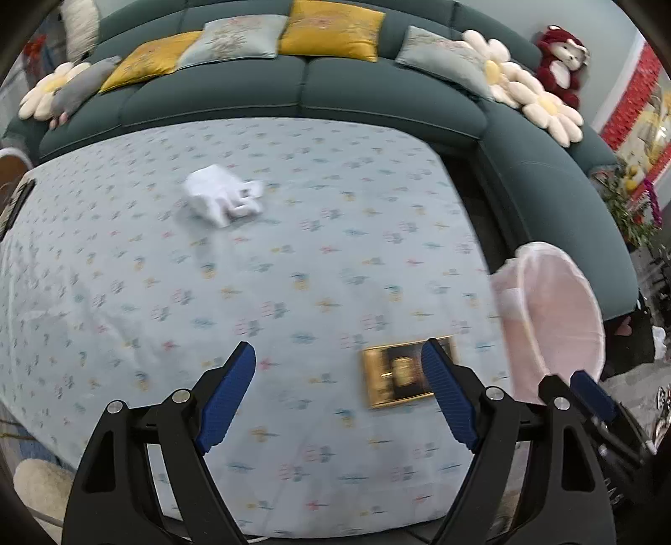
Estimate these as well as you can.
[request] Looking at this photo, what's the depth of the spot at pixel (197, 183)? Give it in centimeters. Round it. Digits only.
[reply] 25
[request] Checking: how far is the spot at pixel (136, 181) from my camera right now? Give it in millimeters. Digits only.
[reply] 293
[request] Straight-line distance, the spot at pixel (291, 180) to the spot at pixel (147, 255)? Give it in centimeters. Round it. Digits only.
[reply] 21
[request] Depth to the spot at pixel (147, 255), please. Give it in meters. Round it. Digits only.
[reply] 0.24
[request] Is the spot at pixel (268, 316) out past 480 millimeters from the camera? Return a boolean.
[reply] False
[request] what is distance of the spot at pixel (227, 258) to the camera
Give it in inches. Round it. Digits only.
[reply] 10
